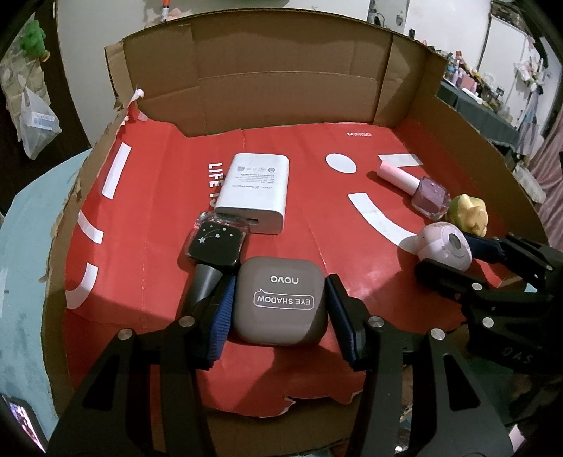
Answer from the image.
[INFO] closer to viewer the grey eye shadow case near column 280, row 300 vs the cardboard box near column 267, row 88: the grey eye shadow case
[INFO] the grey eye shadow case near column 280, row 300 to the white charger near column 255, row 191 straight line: 7 centimeters
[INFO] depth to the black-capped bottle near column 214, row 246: 12 centimeters
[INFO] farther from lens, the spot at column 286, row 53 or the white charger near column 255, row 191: the spot at column 286, row 53
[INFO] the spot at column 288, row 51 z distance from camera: 16 centimeters
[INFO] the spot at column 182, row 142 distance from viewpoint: 20 centimeters
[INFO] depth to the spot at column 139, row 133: 16 centimeters
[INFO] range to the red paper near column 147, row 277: 11 centimeters
